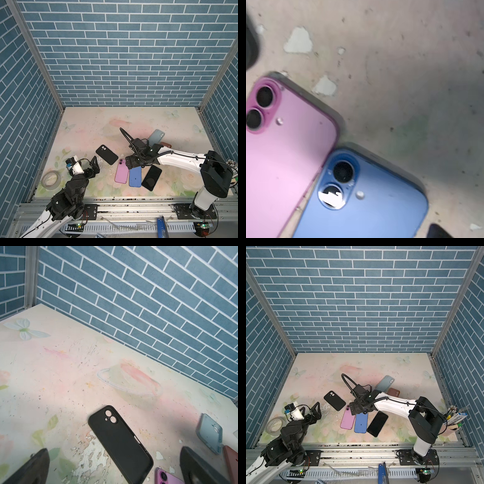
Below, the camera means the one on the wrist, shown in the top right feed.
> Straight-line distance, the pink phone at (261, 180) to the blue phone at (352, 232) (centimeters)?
7.6
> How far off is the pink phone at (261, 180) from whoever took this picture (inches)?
6.0
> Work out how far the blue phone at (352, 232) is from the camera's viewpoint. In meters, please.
0.148
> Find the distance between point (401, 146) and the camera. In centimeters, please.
14.8
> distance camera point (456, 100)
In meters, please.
0.144
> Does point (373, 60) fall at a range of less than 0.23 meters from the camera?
Yes.
